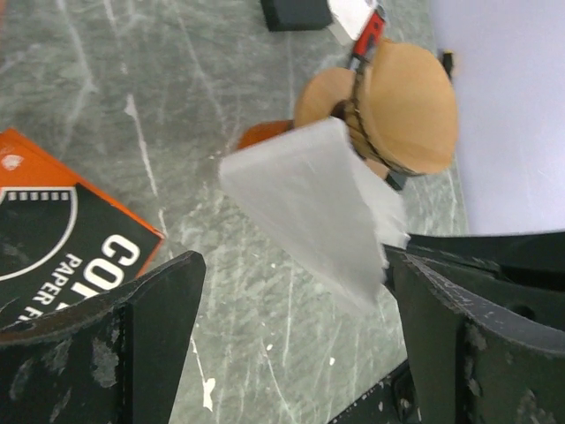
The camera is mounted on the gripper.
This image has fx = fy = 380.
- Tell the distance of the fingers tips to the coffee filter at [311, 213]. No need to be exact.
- 1 in
